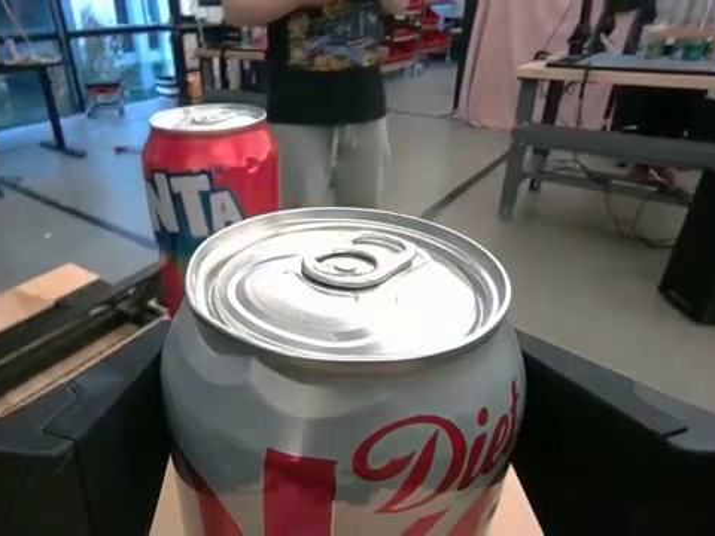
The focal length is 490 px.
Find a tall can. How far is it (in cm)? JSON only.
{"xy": [210, 155], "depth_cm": 20.9}
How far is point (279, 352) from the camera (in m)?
0.067
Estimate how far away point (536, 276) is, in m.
2.197
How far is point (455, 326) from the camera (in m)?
0.074
